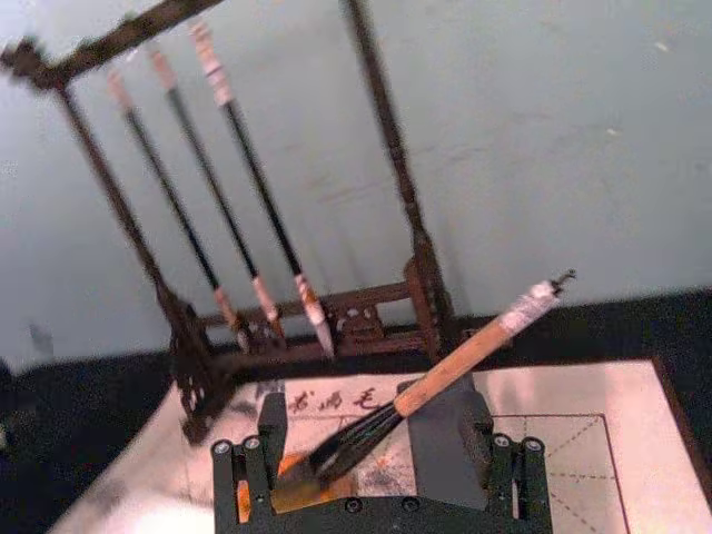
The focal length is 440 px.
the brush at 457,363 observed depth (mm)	249
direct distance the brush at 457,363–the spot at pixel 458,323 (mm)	217
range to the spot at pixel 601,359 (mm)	339
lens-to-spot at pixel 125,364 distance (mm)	653
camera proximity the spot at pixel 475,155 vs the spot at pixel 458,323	spot at pixel 475,155
